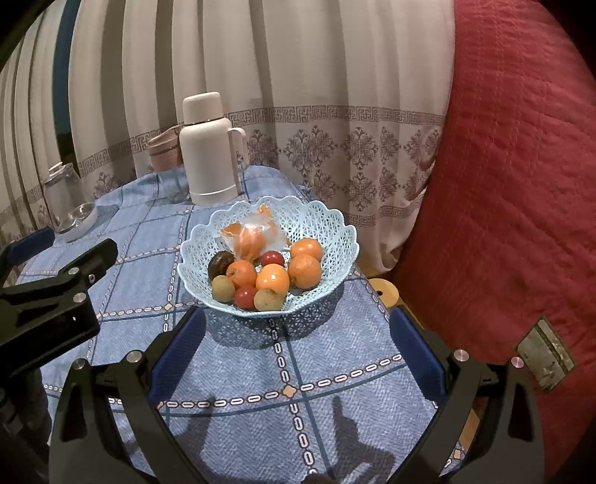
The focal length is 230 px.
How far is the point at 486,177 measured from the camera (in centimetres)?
59.6

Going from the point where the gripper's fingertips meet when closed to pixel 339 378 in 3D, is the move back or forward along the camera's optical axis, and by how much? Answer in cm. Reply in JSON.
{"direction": "forward", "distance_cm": 4.9}

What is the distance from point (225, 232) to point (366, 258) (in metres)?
0.832

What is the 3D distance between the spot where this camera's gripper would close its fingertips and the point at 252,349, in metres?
0.114

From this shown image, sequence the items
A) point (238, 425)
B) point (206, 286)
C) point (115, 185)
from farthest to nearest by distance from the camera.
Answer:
point (115, 185), point (206, 286), point (238, 425)

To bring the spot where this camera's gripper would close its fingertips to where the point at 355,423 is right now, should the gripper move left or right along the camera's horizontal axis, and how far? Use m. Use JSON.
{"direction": "right", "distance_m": 0.047}

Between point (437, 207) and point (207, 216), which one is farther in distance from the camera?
point (437, 207)

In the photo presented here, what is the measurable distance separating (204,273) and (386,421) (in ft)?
0.852

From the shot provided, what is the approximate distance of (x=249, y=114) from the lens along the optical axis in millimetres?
617

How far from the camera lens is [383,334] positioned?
21.9 cm

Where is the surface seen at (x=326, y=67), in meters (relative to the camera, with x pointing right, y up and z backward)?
(0.098, 0.552, -0.556)

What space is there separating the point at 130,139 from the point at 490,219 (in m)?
1.192

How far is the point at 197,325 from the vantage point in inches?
3.91

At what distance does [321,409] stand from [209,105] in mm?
515

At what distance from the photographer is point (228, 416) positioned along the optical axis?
0.149m

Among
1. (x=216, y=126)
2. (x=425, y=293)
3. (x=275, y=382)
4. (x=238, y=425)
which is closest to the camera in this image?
(x=238, y=425)

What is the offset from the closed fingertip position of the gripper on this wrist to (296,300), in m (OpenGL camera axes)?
(0.000, -0.028, -0.126)

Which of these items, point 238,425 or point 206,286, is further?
point 206,286

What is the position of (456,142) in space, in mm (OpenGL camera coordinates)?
(672, 424, -711)

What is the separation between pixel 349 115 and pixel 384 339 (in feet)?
2.251

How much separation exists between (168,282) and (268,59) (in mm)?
656

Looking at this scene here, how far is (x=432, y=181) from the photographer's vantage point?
2.897 feet

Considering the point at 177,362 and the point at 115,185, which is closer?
the point at 177,362

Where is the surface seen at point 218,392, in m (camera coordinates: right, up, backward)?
(-0.071, -0.136, -0.168)

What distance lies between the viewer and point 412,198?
906 mm

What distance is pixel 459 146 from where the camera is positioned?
70.1 cm

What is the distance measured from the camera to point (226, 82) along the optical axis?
500 millimetres
